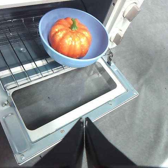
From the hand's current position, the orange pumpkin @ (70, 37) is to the left.
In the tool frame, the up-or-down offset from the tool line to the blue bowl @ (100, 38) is 0.044 metres up.
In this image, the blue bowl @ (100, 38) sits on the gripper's right.
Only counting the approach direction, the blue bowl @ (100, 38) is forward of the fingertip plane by 0.247 metres.
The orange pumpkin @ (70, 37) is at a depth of 0.299 metres.
